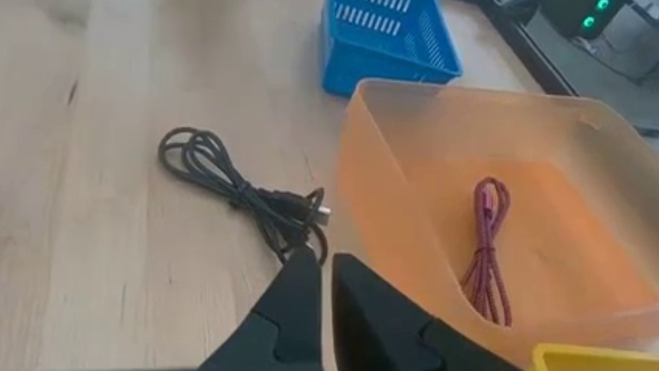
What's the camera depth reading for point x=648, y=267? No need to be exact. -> 0.41 m
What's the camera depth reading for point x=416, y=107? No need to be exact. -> 0.38 m
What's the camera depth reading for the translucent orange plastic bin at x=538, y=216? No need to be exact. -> 0.42 m
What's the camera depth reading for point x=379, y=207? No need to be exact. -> 0.31 m
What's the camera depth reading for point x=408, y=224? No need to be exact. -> 0.28 m
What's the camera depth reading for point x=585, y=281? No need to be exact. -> 0.38 m
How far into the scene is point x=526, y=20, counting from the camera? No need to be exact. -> 0.68 m
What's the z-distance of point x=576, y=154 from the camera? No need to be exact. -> 0.47 m
